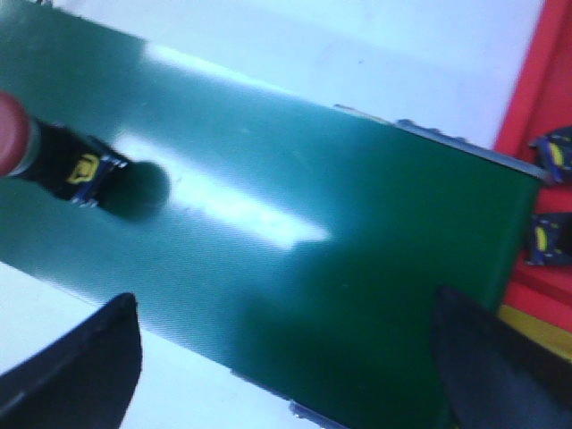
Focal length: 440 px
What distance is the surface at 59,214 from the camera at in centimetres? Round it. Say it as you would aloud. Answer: Twenty-four centimetres.
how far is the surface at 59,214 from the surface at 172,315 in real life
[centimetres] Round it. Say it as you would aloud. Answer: Eight centimetres.
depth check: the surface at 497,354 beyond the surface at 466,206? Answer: Nope.
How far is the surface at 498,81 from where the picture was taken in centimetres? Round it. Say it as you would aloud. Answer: Thirty centimetres.
